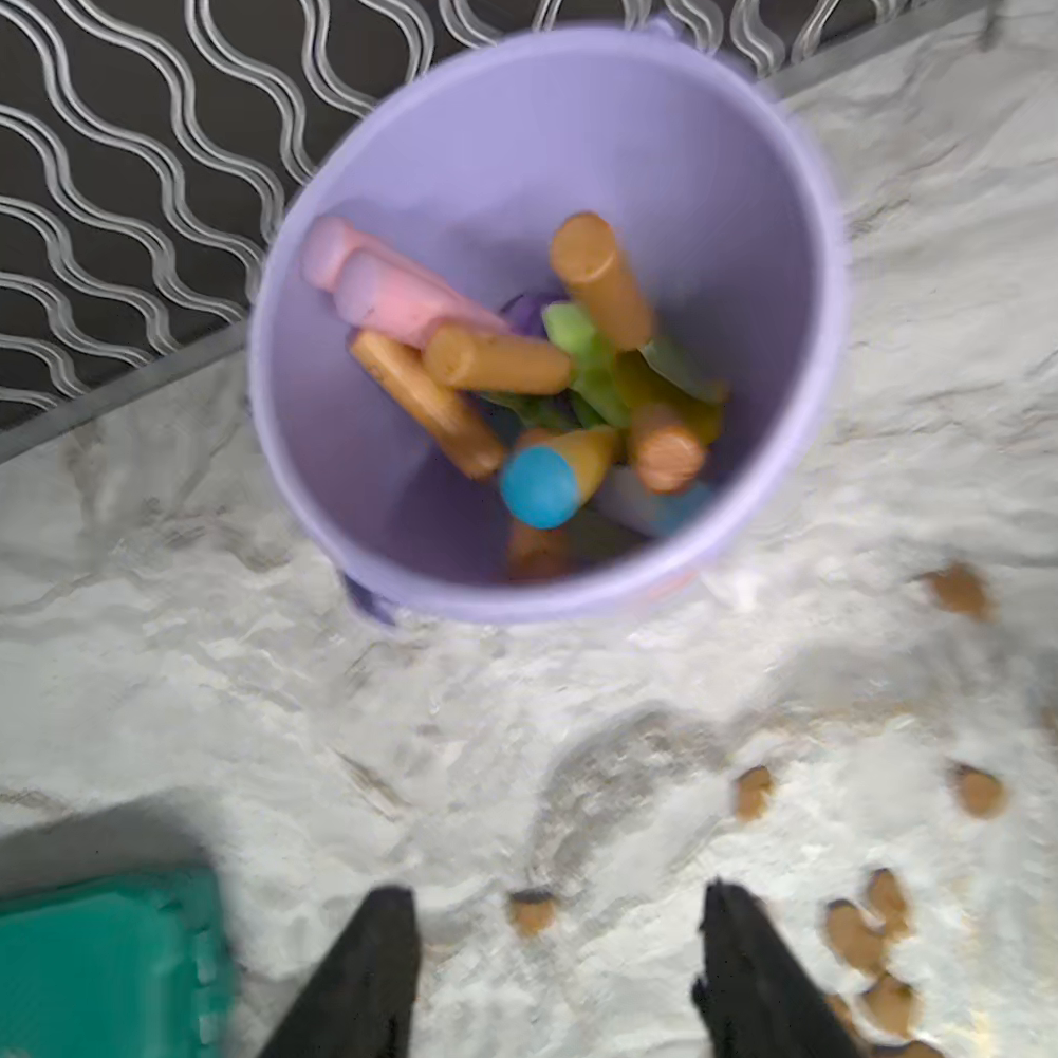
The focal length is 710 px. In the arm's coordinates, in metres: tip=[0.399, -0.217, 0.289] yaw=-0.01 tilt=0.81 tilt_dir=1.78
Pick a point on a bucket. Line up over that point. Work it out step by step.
Bucket: at (556, 147)
Going straight down, the gripper lands at: (691, 821)
Offset right in the picture: about -0.032 m
Offset up in the picture: about 0.252 m
Picture right, in the arm's axes = (cos(yaw), sin(yaw)) = (cos(-0.01), sin(-0.01)) = (1.000, -0.010)
Picture up, in the arm's axes = (-sin(yaw), cos(yaw)) = (0.010, 1.000)
Move = offset right * picture right + offset up * picture up = -0.032 * (1.000, -0.010) + 0.252 * (0.010, 1.000) = (-0.029, 0.252) m
Goal = tip + move = (0.399, -0.217) + (-0.029, 0.252) = (0.370, 0.035) m
Length of the move = sqrt((-0.029)^2 + 0.252^2) = 0.254 m
Already lined up (within 0.02 m)? 0.254 >= 0.02, so no
